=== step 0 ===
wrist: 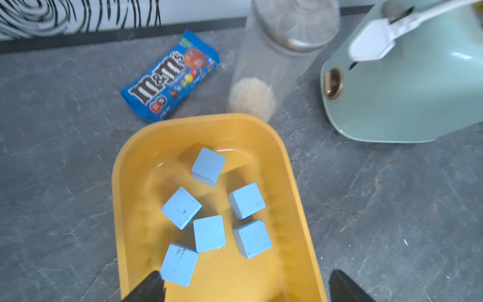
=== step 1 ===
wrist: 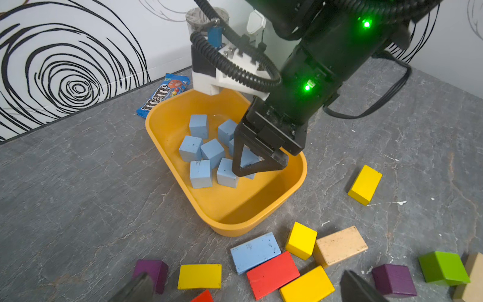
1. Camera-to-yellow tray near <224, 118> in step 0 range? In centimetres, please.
20.8 cm
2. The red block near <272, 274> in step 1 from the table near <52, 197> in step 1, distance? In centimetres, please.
33.8 cm
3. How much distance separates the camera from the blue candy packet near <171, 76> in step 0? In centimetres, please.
27.1 cm
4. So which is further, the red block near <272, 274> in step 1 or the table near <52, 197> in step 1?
the table
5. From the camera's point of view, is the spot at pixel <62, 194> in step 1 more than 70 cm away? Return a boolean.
false
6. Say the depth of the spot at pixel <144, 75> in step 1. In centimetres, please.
51.0 cm
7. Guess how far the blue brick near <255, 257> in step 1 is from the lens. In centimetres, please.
24.9 cm
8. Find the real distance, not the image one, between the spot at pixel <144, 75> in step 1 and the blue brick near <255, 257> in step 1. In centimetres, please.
47.2 cm
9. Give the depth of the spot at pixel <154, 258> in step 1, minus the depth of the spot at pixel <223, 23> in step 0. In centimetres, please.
-8.6 cm
